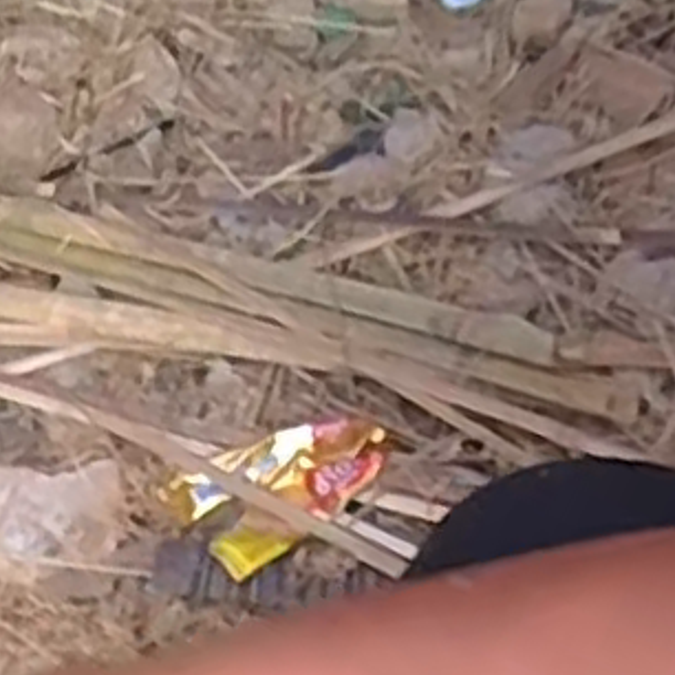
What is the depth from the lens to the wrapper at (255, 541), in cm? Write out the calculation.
Edges: (208, 549), (388, 435)
Actual size parallel to the image plane ≈ 14.8 cm
Apparent size = sqrt((388 - 208)^2 + (549 - 435)^2) = 213 px
Focal length ≈ 1310 px
Depth = focal length * actual size / apparent size = 1310 * 14.8 / 213 = 91.0 cm
